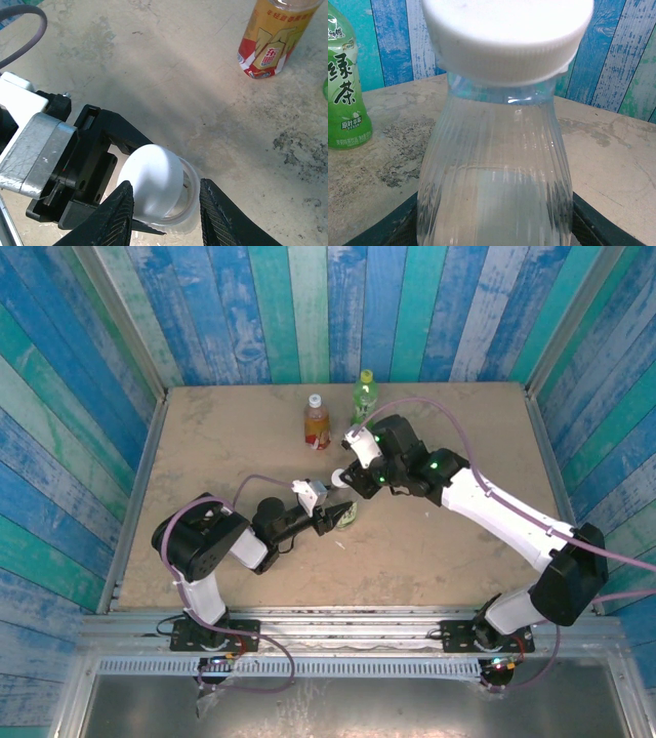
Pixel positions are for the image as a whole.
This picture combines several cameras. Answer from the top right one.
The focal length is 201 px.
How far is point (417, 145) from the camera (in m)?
0.326
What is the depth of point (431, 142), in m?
0.314
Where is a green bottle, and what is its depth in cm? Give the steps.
Location: (343, 92)
Endpoints: (350, 23), (350, 148)
Size in the image = 148 - 23 = 125 px
Actual size ≈ 17.3 cm
Depth = focal length · actual size / size in the image = 201 · 17.3 / 125 = 27.8 cm
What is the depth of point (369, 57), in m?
0.498
